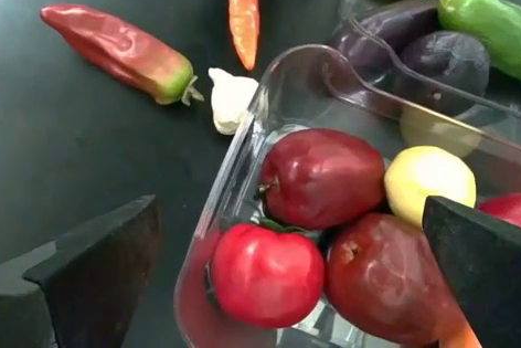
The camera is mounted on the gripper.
If a gradient fades the image to black at its bottom edge, which of the lemon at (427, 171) or the eggplant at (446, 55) would be dimmed more?
The lemon
A person stands in front of the camera, facing it. Which of their hands, right or left, is nearer to the eggplant?
Left
Does a tool sliding straight from the red chili at (135, 56) to the eggplant move toward the image's right edge?
Yes
If y increases upward from the bottom of the image, is the y of the lemon minus the y of the red chili at (135, 56) negative or positive?
Negative
If the arm picks up objects in order from the right of the image to the left, which does it grab first, the lemon or the red chili at (135, 56)?
The lemon
Which word, right or left, makes 'the lemon is not to the ___ of the gripper' true from the camera's view?
Left
